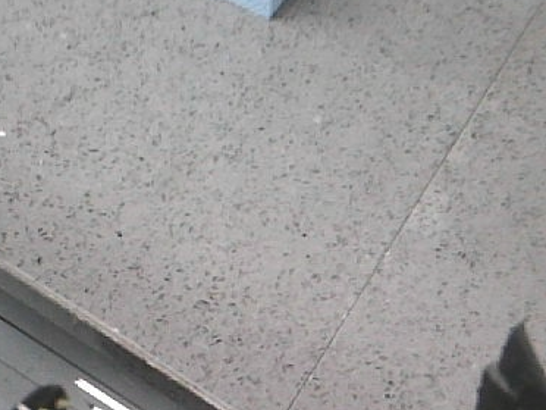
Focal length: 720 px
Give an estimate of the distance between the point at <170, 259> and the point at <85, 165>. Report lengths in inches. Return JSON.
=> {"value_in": 2.4}
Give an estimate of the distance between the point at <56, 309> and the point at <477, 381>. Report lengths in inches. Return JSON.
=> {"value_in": 7.0}
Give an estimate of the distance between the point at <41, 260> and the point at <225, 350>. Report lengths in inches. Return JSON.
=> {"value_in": 3.4}
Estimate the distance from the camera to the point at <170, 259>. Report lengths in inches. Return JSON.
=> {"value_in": 12.2}
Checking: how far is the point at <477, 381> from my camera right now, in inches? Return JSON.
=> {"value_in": 11.6}
